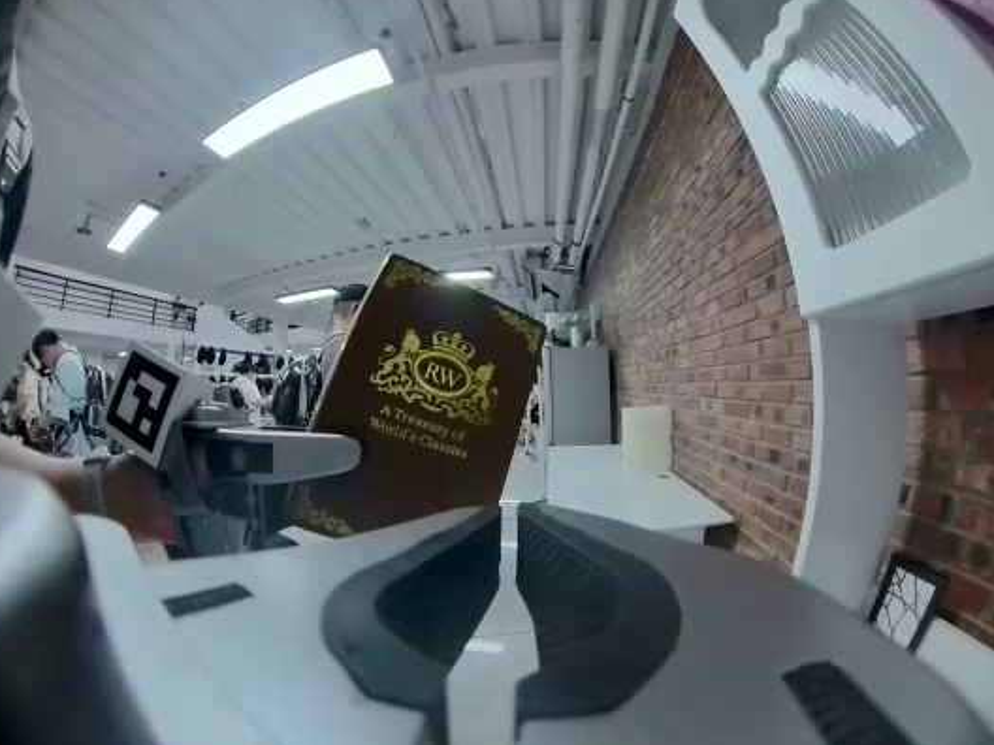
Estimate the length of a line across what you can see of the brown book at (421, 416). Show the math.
Actual size ≈ 15.4 cm
Edge pixels: (325, 382), (513, 450)
Size in pixels = √((513 − 325)² + (450 − 382)²) = 200 px
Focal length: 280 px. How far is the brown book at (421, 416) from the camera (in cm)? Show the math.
Depth = focal length × actual size / size in pixels = 280 × 15.4 / 200 = 21.6 cm
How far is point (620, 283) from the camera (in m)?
2.053
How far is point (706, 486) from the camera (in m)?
0.930
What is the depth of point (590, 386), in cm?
234.1
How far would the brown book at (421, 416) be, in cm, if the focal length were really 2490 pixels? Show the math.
Depth = focal length × actual size / size in pixels = 2490 × 15.4 / 200 = 191.7 cm
